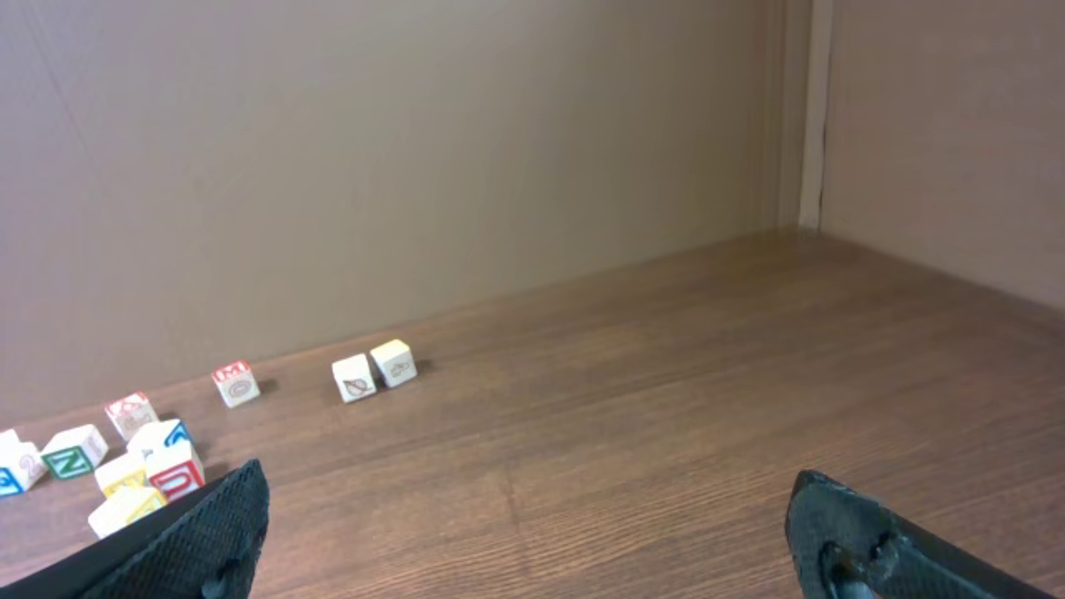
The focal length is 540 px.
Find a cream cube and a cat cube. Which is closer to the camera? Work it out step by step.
Cream cube: at (393, 358), depth ≈ 49.9 cm
Cat cube: at (75, 450), depth ≈ 45.1 cm
Comparison: 45.1 < 49.9
Closer to the camera: cat cube
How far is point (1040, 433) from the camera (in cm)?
33.5
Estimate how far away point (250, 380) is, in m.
0.526
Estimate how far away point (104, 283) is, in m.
0.536
